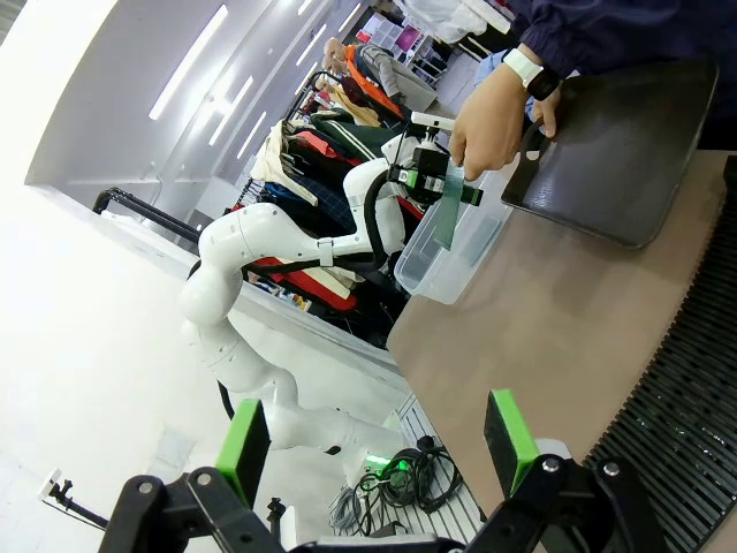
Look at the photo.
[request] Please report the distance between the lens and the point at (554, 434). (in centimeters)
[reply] Somewhere near 47.9 centimeters.
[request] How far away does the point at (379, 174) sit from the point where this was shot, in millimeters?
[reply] Maybe 744 millimeters.
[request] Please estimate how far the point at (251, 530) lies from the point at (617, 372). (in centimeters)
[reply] Roughly 48.5 centimeters in a straight line.
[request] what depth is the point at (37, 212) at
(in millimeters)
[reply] 1382 millimeters.
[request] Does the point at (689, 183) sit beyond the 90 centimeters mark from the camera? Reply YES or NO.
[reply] NO
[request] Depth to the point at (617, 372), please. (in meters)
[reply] Approximately 0.437 meters.
